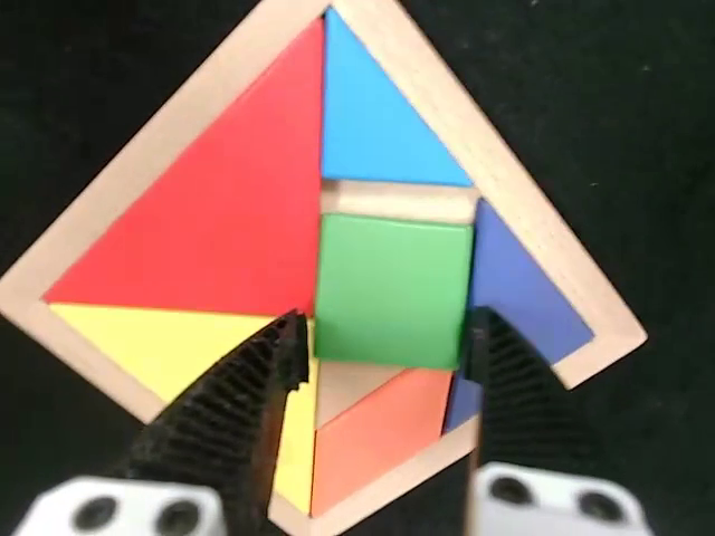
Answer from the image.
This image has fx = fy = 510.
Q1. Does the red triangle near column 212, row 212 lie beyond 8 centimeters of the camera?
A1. Yes.

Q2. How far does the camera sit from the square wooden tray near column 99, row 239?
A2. 12.6 centimeters.

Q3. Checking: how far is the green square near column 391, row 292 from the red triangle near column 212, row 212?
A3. Straight line: 4.8 centimeters.

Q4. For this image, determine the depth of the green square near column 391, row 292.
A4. Roughly 12.9 centimeters from the viewpoint.

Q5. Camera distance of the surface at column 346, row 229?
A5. I'd say 12.3 centimeters.

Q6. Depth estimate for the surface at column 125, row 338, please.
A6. 13.6 centimeters.

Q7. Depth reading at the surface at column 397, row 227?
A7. The camera is 12.3 centimeters from the surface at column 397, row 227.

